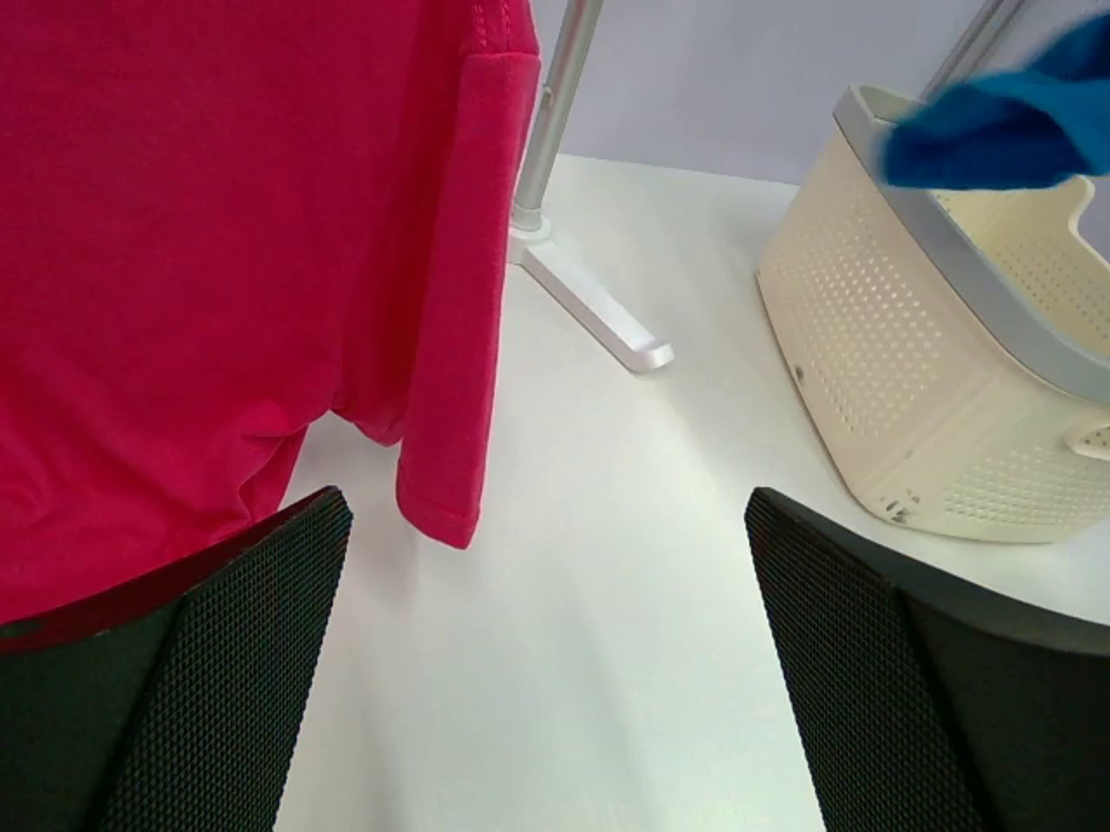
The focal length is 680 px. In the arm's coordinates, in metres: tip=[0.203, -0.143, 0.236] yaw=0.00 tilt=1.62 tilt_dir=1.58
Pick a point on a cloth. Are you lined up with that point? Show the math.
Cloth: pixel (255, 195)
Where the gripper would land if it went straight down: (404, 786)
Error right in the image ≈ -0.104 m
Error up in the image ≈ 0.139 m
Image right, in the arm's axes = (cos(yaw), sin(yaw)) = (cos(0.00), sin(0.00)) = (1.000, 0.000)
Image up, in the arm's axes = (-sin(yaw), cos(yaw)) = (0.000, 1.000)
Move = error right × image right + error up × image up = -0.104 × (1.000, 0.000) + 0.139 × (0.000, 1.000) = (-0.104, 0.139) m
New position = tip + move = (0.203, -0.143) + (-0.104, 0.139) = (0.099, -0.004) m
Distance to move = √((-0.104)² + 0.139²) = 0.174 m
Lined up (within 0.02 m)? 0.174 ≥ 0.02, so no
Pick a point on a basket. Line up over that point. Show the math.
Basket: pixel (942, 319)
Where the gripper would land if it went straight down: (404, 786)
Error right in the image ≈ 0.291 m
Error up in the image ≈ 0.269 m
Image right, in the arm's axes = (cos(yaw), sin(yaw)) = (cos(0.00), sin(0.00)) = (1.000, 0.000)
Image up, in the arm's axes = (-sin(yaw), cos(yaw)) = (0.000, 1.000)
Move = error right × image right + error up × image up = 0.291 × (1.000, 0.000) + 0.269 × (0.000, 1.000) = (0.291, 0.269) m
New position = tip + move = (0.203, -0.143) + (0.291, 0.269) = (0.494, 0.126) m
Distance to move = √(0.291² + 0.269²) = 0.396 m
Already lined up (within 0.02 m)? 0.396 ≥ 0.02, so no
